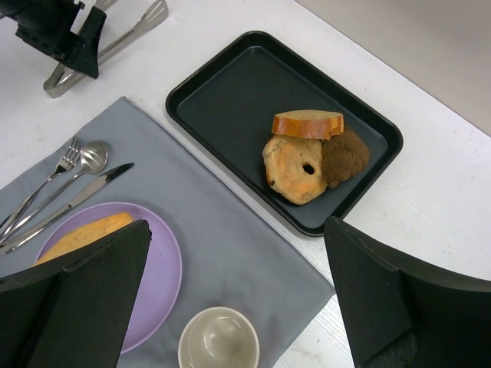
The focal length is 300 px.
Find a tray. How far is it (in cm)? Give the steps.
Pixel: (225, 105)
Endpoints: (211, 59), (363, 192)
Size in the image = sqrt((363 - 211)**2 + (192 - 59)**2) = 202 px
True size ~ 33.9 cm
Depth = focal length * true size / size in the image = 300 * 33.9 / 202 = 50.3 cm
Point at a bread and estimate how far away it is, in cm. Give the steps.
Pixel: (314, 124)
Endpoints: (273, 120), (343, 127)
Size in the image = sqrt((343 - 273)**2 + (127 - 120)**2) = 70 px
True size ~ 10.2 cm
Depth = focal length * true size / size in the image = 300 * 10.2 / 70 = 43.7 cm
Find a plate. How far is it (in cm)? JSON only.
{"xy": [163, 274], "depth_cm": 41.3}
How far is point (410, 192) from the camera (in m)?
0.467
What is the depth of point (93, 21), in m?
0.449
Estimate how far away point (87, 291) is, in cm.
9.5
